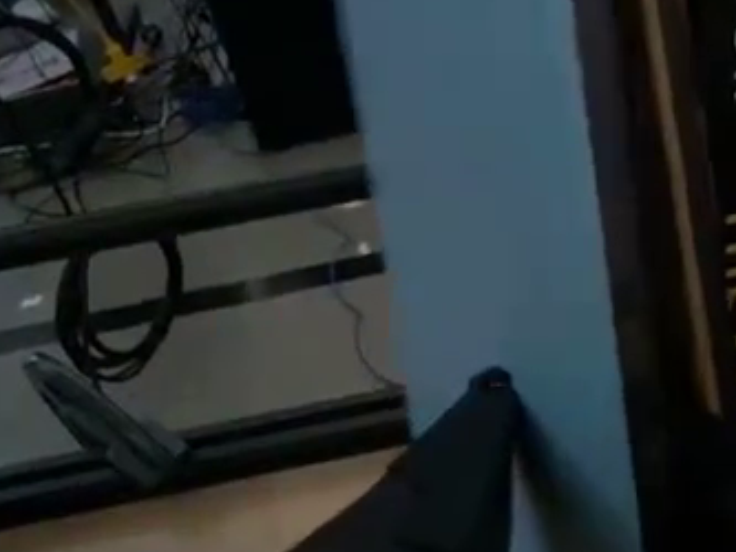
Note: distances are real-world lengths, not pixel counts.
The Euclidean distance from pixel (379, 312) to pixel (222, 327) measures 0.31 metres.
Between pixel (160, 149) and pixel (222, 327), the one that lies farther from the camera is pixel (160, 149).
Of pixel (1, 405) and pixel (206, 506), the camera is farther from pixel (1, 405).
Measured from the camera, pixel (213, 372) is 1.39 metres away.
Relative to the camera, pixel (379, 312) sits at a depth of 1.42 metres.
